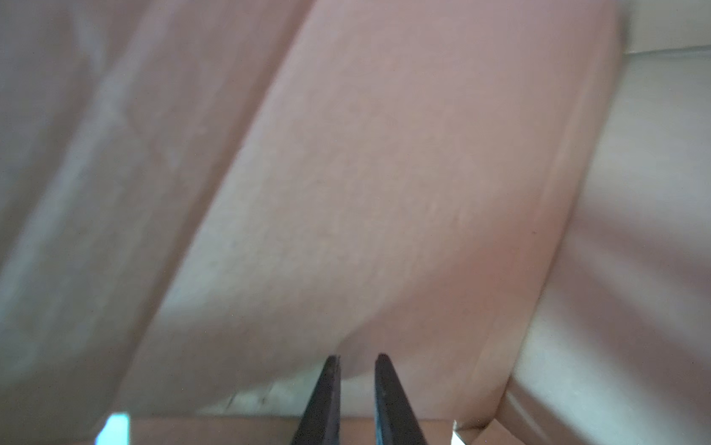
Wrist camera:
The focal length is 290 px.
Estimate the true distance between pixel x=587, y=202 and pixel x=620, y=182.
16 millimetres
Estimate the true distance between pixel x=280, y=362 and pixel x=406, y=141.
76 millimetres
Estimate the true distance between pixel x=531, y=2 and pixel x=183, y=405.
164 millimetres
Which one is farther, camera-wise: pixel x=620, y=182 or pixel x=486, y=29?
pixel x=620, y=182
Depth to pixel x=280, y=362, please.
91 millimetres
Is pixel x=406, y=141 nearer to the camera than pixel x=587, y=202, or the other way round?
pixel x=406, y=141
